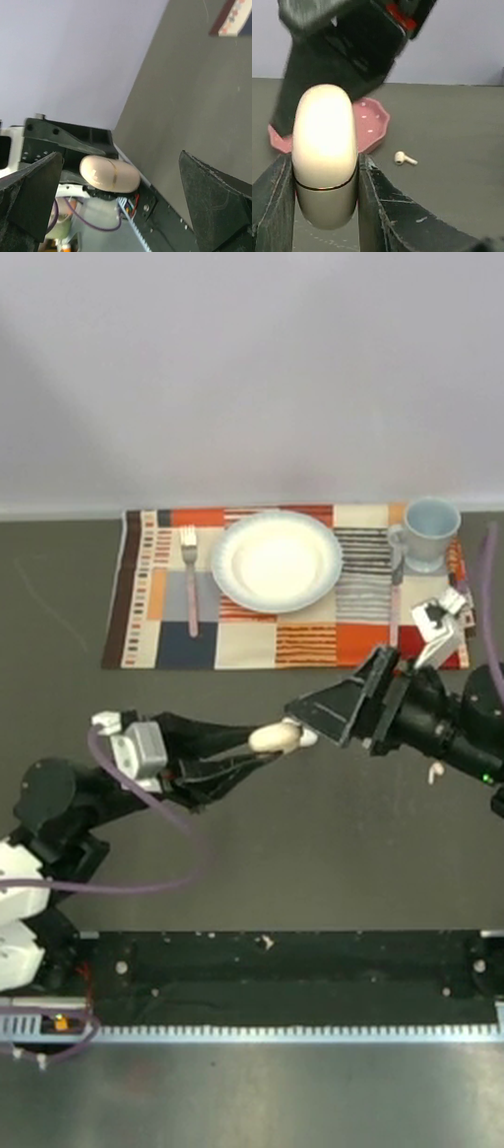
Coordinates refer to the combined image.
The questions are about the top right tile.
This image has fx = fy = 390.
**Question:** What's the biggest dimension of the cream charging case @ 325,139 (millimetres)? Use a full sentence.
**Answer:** The estimated length of the cream charging case @ 325,139 is 53 mm.

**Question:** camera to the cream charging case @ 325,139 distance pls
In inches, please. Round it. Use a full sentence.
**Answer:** The z-distance from the camera to the cream charging case @ 325,139 is 5 in.

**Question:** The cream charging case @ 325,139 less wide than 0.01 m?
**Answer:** nope

